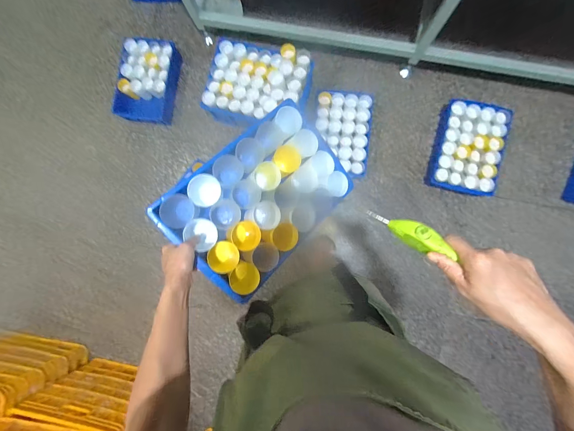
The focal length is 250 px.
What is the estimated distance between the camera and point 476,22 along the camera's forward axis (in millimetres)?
1172

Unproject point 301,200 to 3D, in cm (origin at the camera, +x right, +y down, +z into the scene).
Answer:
(3.5, -3.4, 59.9)

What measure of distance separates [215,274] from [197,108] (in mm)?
1112

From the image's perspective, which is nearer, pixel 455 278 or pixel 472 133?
pixel 455 278

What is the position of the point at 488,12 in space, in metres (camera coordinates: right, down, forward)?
(0.890, -0.898, 1.126)

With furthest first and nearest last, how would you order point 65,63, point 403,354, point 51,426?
point 65,63 > point 51,426 > point 403,354

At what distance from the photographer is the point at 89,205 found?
1.36m

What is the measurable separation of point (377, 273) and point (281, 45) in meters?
1.15

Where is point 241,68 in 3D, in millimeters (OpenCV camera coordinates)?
(-206, -659, 1144)

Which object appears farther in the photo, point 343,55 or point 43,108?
point 43,108

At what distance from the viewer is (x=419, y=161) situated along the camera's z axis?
123.5 cm

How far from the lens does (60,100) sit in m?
1.34

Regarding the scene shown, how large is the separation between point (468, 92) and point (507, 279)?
1317 mm

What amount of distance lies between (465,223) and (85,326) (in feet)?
6.48

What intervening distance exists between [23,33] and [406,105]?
2.01 meters

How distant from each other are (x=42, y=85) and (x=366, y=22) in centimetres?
170.7

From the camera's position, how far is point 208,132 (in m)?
1.34

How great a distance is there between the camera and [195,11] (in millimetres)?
1120

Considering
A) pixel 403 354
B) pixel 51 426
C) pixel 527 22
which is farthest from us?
pixel 527 22

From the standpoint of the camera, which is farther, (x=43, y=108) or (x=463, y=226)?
(x=43, y=108)

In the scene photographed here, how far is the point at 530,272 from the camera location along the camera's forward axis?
283 mm

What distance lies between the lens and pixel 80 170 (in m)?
1.37

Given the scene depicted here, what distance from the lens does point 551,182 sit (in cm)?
114.9
